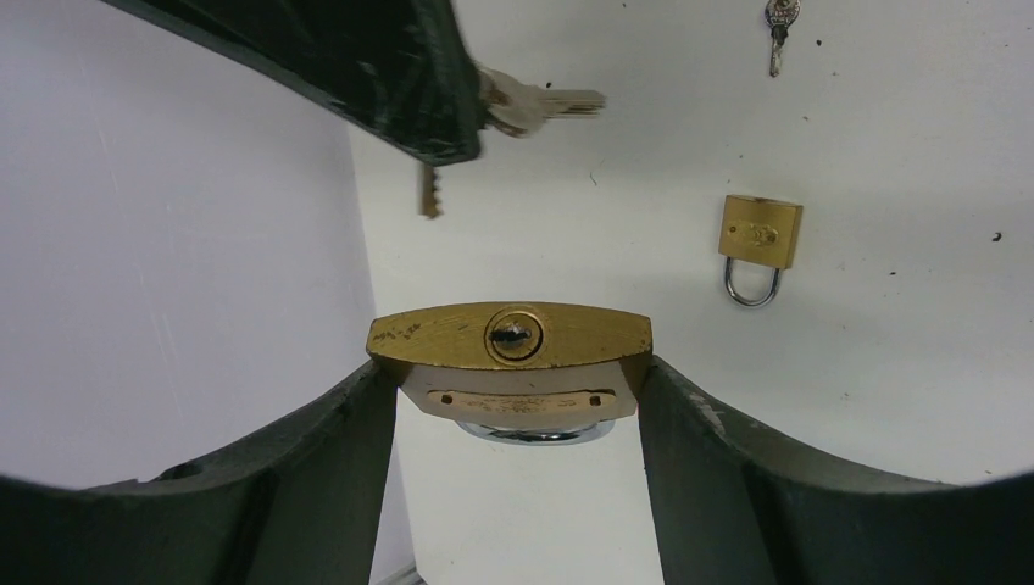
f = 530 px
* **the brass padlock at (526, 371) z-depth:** 119 mm.
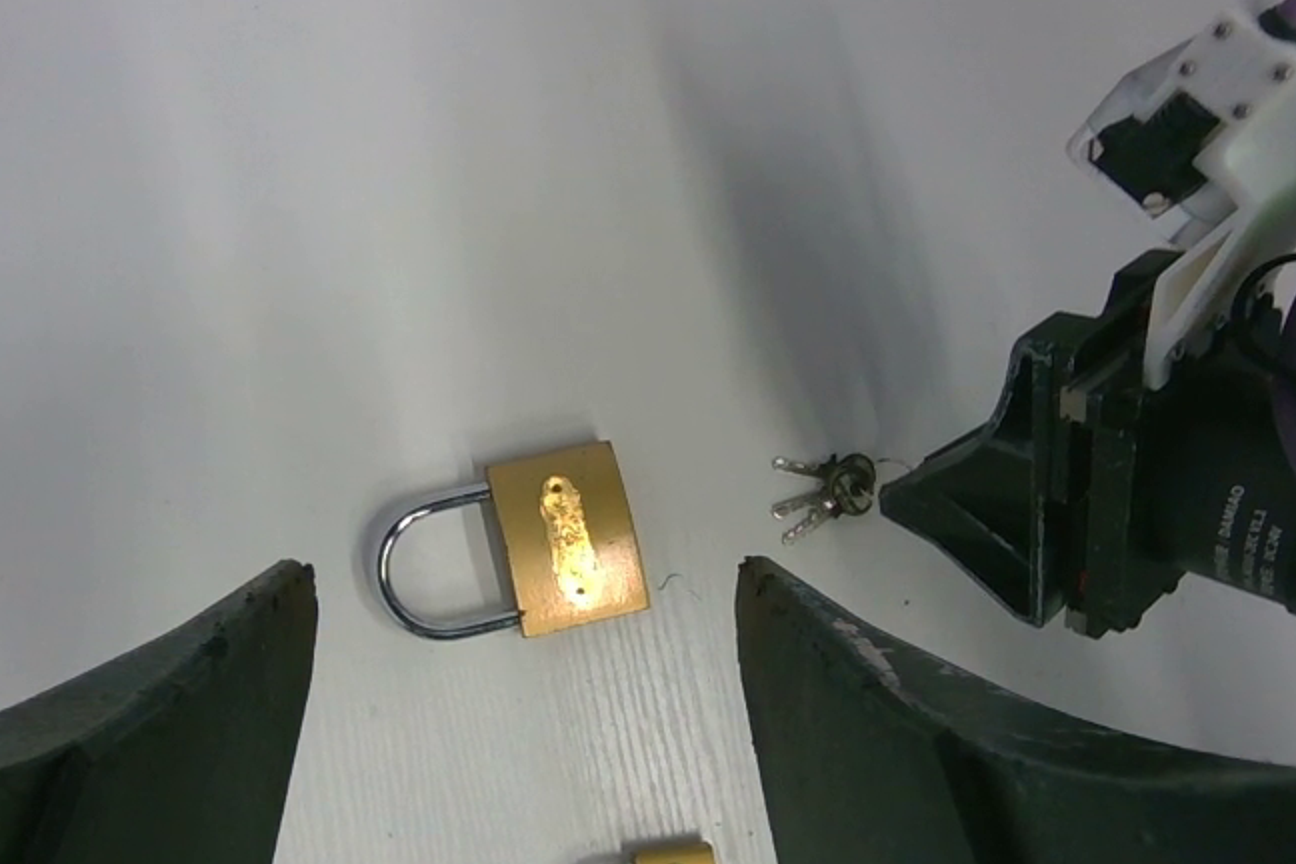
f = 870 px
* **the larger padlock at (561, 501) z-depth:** 327 mm.
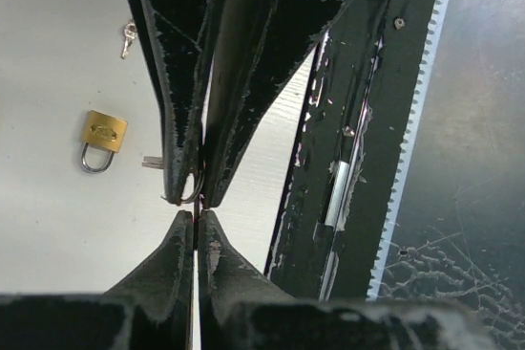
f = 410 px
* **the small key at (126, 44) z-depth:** 400 mm.
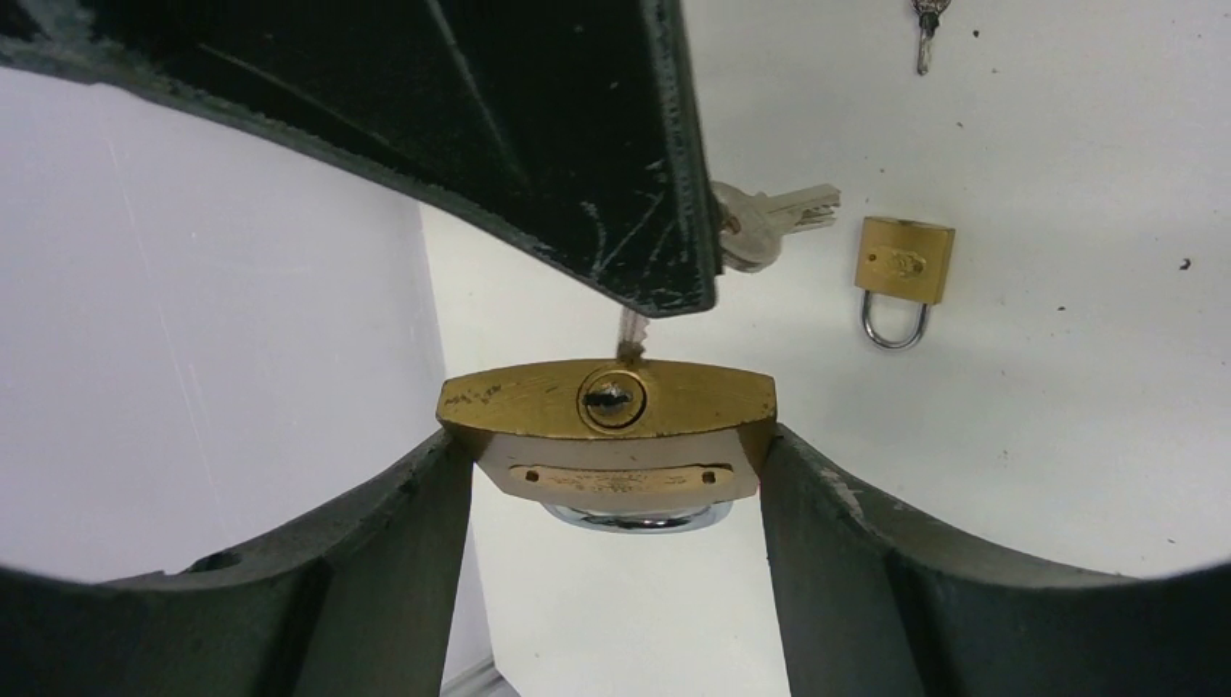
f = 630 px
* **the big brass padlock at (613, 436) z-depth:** 119 mm.
